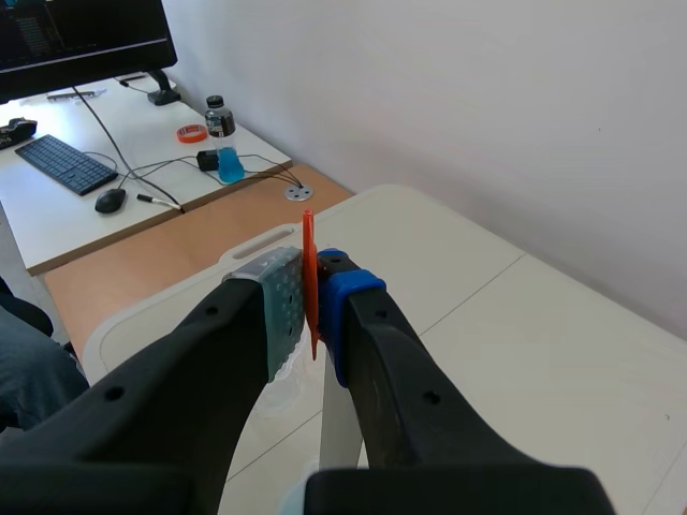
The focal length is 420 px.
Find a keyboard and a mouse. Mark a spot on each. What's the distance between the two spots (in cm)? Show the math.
Keyboard: pixel (58, 160), depth ≈ 122.6 cm
Mouse: pixel (111, 199), depth ≈ 105.6 cm
Offset across the image ≈ 29.1 cm
Depth offset = 122.6 - 105.6 = 17.0 cm
Distance = √(offset across the image² + depth offset²) = √(29.1² + 17.0²) = 33.7 cm
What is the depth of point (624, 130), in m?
0.555
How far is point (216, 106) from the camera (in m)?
1.020
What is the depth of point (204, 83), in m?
1.499
